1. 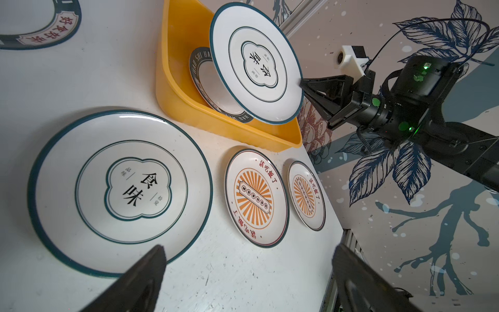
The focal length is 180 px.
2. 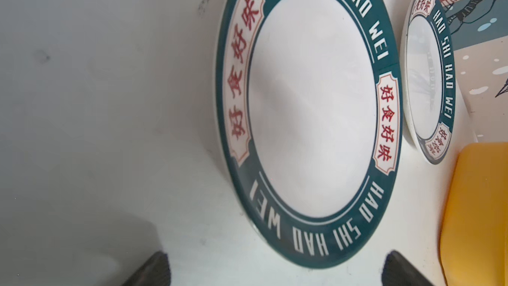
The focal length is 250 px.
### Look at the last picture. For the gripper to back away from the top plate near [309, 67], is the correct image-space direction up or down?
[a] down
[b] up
[a]

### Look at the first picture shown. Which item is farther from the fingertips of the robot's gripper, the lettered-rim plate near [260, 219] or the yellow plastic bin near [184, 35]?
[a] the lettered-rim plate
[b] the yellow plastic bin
[b]

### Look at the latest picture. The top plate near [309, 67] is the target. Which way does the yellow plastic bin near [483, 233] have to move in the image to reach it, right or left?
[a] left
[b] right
[a]

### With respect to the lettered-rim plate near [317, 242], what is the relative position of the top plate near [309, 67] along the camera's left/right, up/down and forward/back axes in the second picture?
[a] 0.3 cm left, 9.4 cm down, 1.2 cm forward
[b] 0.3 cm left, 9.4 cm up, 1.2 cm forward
[b]

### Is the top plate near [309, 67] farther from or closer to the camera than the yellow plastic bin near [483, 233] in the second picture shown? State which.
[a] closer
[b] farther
[a]

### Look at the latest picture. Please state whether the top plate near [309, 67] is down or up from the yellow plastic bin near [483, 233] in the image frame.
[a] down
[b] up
[b]

